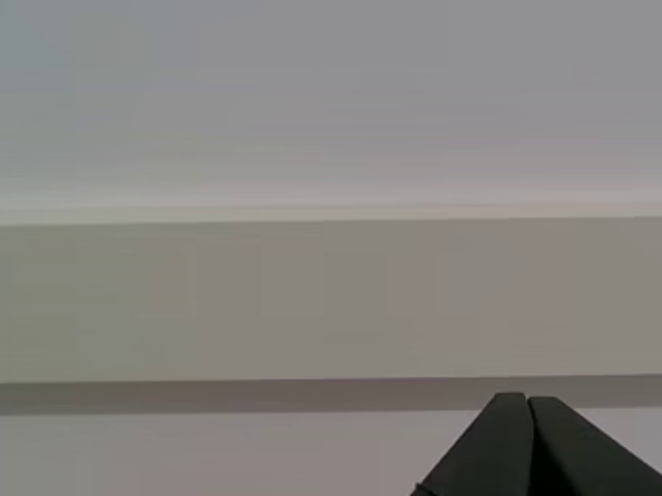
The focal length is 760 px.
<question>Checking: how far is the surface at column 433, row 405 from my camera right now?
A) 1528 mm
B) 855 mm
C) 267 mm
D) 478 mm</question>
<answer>D)</answer>
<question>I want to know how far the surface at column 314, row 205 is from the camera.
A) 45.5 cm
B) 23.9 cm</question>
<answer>A)</answer>
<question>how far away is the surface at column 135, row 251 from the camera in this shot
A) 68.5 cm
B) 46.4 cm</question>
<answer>B)</answer>
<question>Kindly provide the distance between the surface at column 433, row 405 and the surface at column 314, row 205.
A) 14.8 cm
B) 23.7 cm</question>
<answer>A)</answer>
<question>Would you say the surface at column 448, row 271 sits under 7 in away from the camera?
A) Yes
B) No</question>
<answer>B)</answer>
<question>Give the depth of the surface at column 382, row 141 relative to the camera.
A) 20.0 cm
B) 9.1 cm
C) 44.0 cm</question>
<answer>C)</answer>
